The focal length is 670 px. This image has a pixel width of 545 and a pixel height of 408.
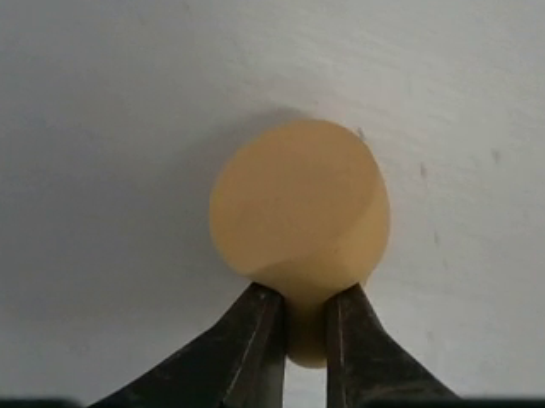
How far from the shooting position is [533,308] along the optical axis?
18.2 cm

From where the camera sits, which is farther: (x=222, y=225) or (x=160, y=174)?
(x=160, y=174)

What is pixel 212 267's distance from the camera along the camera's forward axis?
0.17m

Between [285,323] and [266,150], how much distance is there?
36 millimetres

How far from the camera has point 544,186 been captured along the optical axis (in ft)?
0.57

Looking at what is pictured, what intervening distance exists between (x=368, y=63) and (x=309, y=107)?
0.059ft

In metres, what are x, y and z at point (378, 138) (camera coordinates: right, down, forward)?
(0.027, -0.016, 0.165)

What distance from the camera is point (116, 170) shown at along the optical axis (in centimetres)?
16.0

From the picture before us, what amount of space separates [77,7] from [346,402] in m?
0.11

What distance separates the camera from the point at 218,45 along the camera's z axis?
15.5 centimetres

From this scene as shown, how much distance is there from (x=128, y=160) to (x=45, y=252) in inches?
1.17

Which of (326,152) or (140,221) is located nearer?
(326,152)

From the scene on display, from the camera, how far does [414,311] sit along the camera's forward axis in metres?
0.18

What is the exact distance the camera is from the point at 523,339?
0.602ft

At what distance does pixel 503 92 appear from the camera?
6.52 inches

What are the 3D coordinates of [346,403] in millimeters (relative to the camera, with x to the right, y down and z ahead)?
(9, 23, 77)

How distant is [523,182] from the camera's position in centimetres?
17.2

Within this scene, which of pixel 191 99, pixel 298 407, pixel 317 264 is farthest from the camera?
pixel 298 407

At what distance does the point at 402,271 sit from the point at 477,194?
0.03m

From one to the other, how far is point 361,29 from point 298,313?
70 mm

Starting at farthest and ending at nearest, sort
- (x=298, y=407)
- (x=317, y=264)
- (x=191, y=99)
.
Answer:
(x=298, y=407) → (x=191, y=99) → (x=317, y=264)

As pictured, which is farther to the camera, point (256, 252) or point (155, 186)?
point (155, 186)

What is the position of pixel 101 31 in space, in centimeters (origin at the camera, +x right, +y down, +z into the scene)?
(-3.7, -3.8, 15.2)
